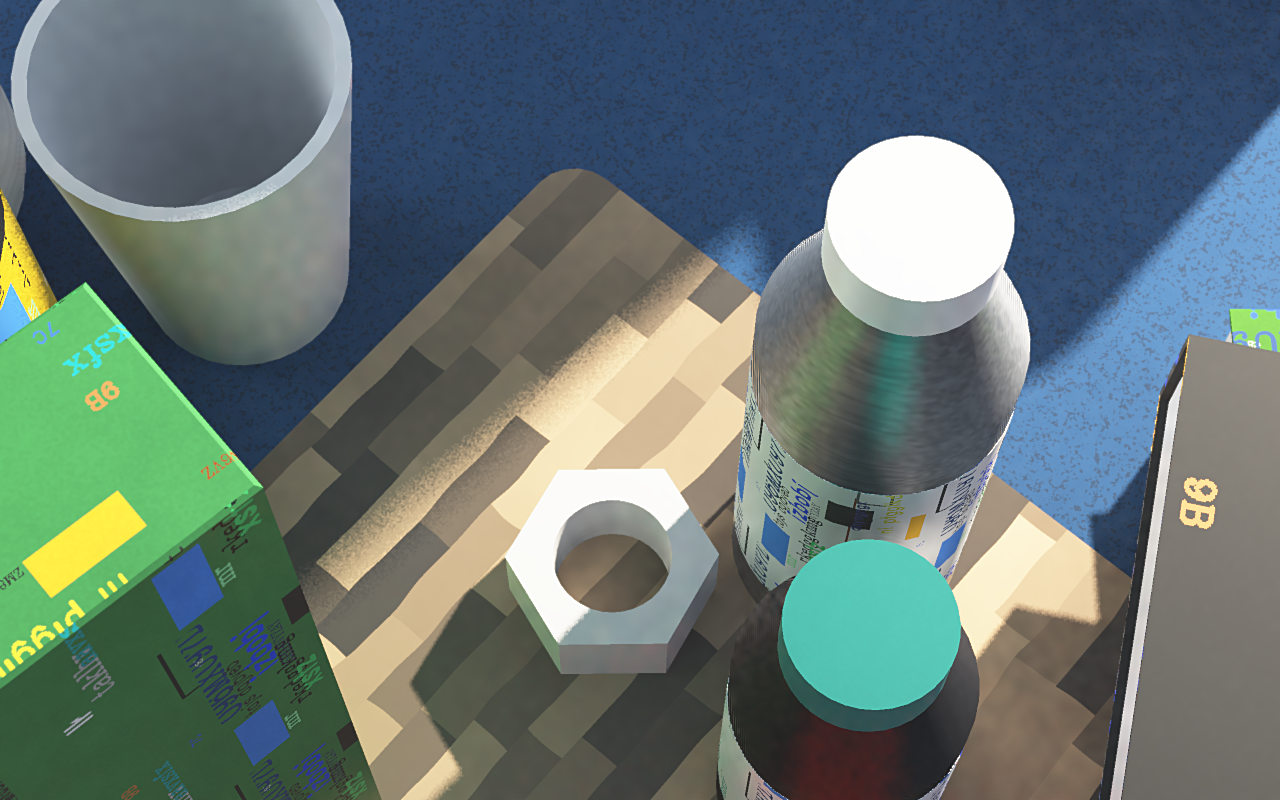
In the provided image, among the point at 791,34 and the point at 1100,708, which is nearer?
the point at 1100,708

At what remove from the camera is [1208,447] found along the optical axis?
45.9 centimetres

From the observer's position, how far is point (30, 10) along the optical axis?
1.878ft

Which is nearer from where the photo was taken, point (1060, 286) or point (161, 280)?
point (161, 280)

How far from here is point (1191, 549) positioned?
0.450 metres

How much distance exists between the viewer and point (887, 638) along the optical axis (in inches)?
15.70

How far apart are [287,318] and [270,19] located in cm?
6.5

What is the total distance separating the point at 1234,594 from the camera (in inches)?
17.59

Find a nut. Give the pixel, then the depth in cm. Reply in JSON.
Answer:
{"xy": [599, 513], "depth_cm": 50.7}

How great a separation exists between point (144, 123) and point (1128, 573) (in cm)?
23.4

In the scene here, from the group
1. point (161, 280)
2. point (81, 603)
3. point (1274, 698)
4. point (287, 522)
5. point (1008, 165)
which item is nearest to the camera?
point (81, 603)

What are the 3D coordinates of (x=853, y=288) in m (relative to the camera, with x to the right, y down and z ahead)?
(0.034, -0.018, 0.384)

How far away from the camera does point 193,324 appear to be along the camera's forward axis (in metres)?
0.511

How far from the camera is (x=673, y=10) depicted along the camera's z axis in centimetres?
57.3

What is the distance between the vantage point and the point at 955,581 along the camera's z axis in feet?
1.690

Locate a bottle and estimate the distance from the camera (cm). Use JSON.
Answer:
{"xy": [849, 683], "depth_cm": 39.6}

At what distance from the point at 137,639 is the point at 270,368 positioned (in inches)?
8.02

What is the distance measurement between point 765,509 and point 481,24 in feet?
0.546

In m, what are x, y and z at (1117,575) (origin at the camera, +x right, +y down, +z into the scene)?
(0.103, 0.038, 0.516)
